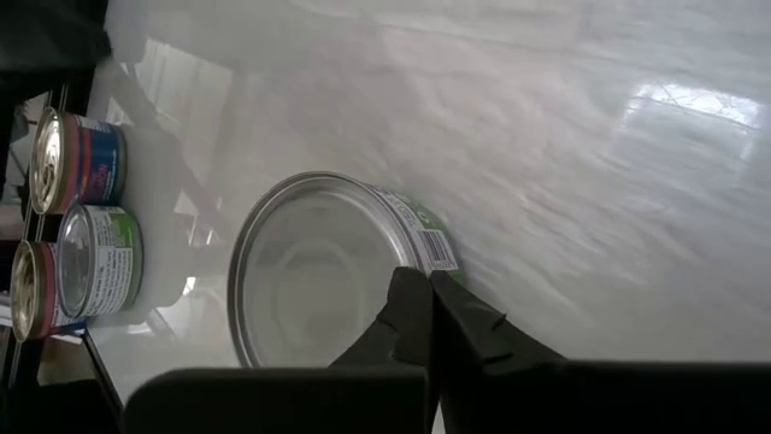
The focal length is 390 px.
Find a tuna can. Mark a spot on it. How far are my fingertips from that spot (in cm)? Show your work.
Where the fingertips would meet: at (427, 285), depth ≈ 10.9 cm
Tuna can: at (39, 318), depth ≈ 31.4 cm
Forward = object depth - fingertip depth = 31.4 - 10.9 = 20.5 cm
Right of the fingertips ≈ -29.7 cm
Down from the fingertips ≈ 6.3 cm
Distance = sqrt(forward^2 + right^2 + down^2) = sqrt(20.5^2 + (-29.7)^2 + 6.3^2) = 36.6 cm
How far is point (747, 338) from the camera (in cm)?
9.2
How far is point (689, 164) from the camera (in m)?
0.100
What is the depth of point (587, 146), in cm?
11.5
